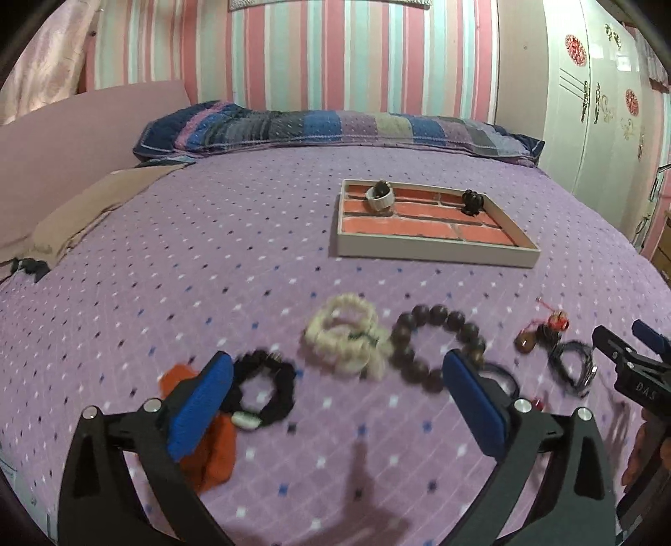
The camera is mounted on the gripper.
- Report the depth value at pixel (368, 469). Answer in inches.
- 5.6 in
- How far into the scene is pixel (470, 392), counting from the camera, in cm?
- 8.0 cm
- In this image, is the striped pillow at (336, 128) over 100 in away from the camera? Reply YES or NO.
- NO
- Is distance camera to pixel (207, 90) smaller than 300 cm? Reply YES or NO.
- YES
